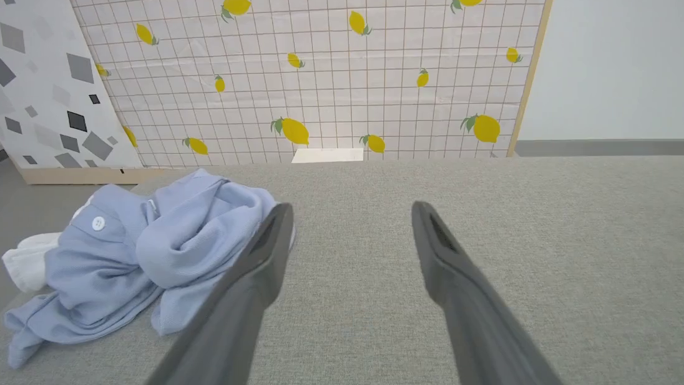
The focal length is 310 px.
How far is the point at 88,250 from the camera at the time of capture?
0.232m

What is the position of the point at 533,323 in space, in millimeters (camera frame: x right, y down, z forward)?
(144, 98, 225)

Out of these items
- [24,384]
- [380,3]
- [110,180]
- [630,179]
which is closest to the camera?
[24,384]

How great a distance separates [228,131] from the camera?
973mm

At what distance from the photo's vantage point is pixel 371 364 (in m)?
0.211

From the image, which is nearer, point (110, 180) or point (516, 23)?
point (516, 23)

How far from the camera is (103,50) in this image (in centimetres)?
84.5

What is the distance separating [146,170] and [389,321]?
113.6 cm

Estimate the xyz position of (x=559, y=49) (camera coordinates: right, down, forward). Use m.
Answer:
(0.690, -0.456, 0.938)

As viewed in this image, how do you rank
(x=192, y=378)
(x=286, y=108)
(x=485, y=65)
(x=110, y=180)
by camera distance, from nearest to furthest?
(x=192, y=378) < (x=485, y=65) < (x=286, y=108) < (x=110, y=180)

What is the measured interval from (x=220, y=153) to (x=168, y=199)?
80.3cm

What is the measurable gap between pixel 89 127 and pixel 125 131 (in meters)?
0.127

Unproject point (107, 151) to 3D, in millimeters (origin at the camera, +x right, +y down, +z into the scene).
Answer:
(-827, -145, 1042)

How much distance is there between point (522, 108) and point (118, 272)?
0.993 metres

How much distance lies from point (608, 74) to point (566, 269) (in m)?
1.088

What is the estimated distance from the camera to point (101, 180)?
1.115m

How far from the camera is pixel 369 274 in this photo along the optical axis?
273 mm

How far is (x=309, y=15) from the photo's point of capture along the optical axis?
0.772 m

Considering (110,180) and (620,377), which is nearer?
(620,377)

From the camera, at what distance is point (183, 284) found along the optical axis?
0.227 meters

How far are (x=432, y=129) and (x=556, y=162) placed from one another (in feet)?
1.678

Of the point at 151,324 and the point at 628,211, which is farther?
the point at 628,211

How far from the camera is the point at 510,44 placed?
780 millimetres
